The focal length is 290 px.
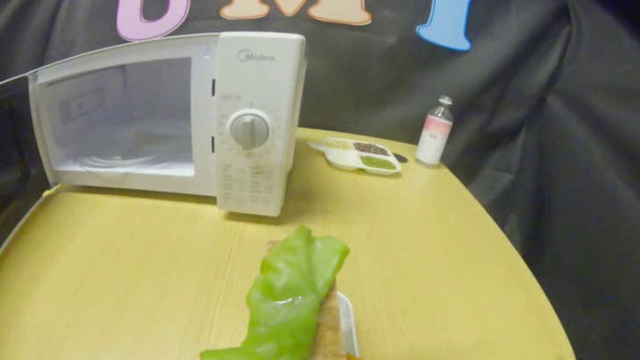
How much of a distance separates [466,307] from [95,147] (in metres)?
0.57

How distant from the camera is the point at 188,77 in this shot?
0.956 ft

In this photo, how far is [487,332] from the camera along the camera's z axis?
0.763 ft

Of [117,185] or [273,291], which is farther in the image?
[117,185]

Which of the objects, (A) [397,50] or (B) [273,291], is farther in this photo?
(A) [397,50]

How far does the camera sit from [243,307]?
22.9 centimetres

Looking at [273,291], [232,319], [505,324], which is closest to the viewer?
[273,291]

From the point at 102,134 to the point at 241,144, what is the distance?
0.23m

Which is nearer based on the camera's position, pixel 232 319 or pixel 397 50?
pixel 232 319

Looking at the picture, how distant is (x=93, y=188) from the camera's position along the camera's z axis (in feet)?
1.19

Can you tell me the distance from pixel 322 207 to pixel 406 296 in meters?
0.19

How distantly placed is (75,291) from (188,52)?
32.8cm

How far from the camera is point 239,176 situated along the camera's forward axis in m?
0.32

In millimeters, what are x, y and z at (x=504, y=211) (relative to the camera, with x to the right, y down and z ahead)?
(636, 84, 810)

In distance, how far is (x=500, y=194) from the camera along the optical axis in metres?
0.81

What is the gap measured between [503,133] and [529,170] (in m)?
0.16

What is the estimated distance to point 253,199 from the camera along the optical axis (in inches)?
13.36

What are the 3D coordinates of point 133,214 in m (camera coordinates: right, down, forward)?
(-0.257, 0.041, 0.325)

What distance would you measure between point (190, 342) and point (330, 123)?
672mm

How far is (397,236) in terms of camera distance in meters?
0.38

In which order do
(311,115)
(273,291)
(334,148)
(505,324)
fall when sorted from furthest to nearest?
1. (311,115)
2. (334,148)
3. (505,324)
4. (273,291)

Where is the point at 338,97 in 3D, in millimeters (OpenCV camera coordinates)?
(52, -249, 713)

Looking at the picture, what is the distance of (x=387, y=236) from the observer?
37.1cm
